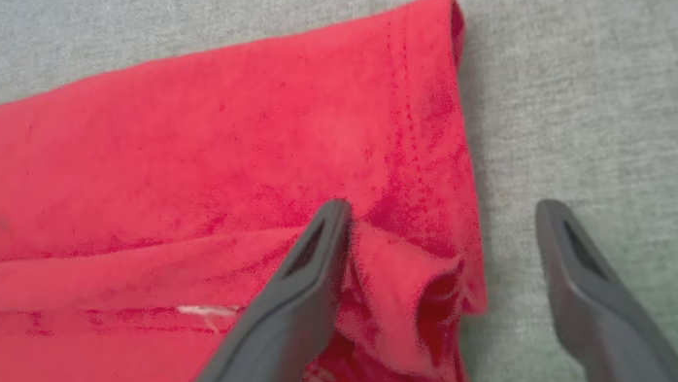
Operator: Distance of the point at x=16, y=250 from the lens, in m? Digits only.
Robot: 0.182
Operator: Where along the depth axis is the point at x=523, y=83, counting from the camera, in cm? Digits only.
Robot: 11.3
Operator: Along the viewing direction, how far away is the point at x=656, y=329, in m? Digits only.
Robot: 0.064
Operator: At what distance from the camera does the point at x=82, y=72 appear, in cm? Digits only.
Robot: 19.6
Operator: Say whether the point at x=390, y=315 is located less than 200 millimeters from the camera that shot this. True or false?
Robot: True.
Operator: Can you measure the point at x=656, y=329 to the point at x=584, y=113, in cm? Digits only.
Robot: 5.8
